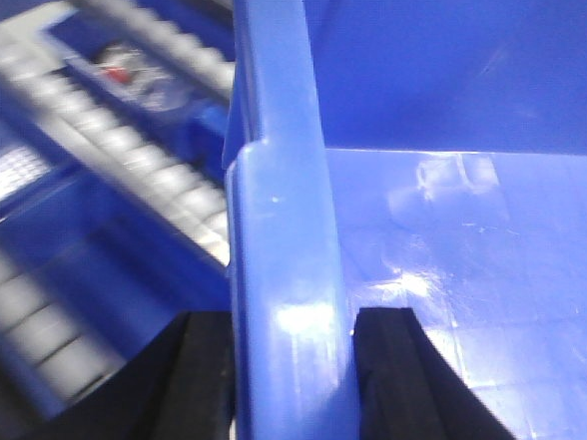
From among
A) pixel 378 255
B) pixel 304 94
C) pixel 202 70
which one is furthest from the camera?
pixel 202 70

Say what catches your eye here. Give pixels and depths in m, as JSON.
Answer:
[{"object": "blue bin", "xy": [283, 277], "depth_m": 0.106}, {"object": "roller rack", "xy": [167, 178], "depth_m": 0.552}]

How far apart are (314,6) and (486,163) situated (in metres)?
0.181

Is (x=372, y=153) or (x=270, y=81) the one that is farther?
(x=372, y=153)

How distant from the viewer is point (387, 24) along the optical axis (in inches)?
9.44

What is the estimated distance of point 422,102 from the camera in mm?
292

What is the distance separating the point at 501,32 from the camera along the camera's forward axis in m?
0.253

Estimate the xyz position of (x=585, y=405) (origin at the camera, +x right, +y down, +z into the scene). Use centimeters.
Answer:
(17.0, 10.8, 29.9)

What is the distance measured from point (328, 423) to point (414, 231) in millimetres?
228

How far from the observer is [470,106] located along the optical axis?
11.96 inches

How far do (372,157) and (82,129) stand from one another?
40.4cm

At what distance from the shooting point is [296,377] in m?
0.095

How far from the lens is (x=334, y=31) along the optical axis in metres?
0.242

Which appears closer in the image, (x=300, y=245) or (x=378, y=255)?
(x=300, y=245)

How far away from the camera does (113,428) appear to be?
0.235 ft

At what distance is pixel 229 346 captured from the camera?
9.6 cm

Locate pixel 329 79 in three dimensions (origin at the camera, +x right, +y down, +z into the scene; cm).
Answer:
(2.0, -7.9, 27.6)

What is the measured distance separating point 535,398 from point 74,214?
664 mm
